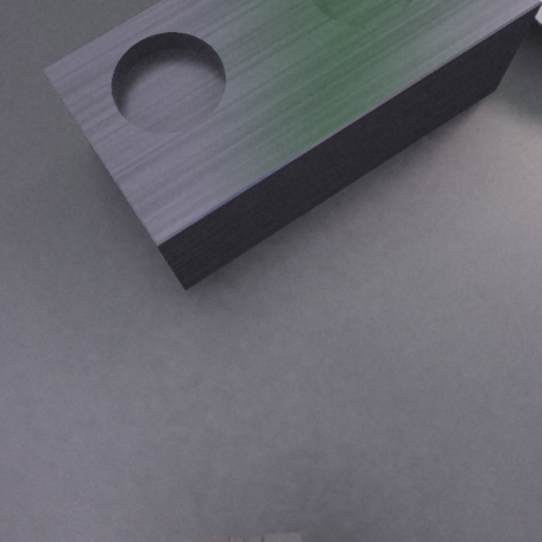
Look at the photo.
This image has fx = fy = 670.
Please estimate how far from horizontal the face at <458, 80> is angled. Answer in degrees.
90
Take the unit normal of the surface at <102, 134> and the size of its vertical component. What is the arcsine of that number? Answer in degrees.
90
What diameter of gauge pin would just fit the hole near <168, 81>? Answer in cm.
2.6
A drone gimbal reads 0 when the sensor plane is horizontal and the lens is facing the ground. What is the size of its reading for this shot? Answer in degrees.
16
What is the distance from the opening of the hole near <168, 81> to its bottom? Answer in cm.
0.6
